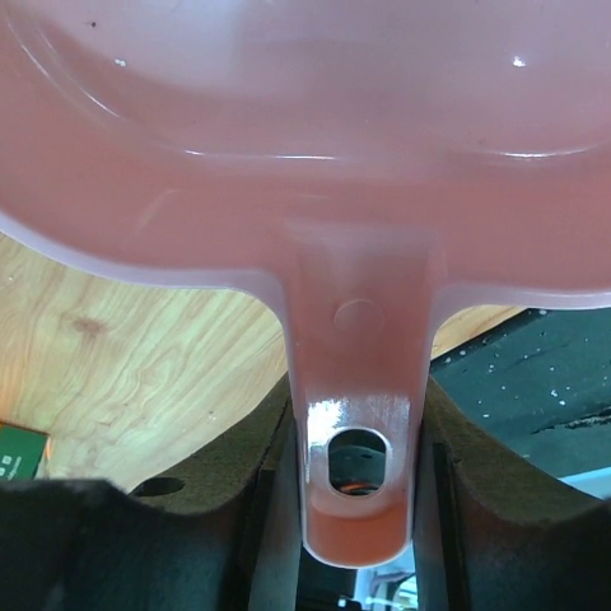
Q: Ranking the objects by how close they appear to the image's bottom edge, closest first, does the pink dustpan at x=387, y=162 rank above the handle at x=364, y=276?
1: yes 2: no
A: 2
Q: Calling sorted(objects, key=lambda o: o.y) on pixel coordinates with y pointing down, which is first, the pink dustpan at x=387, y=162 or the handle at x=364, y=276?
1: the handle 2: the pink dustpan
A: 2
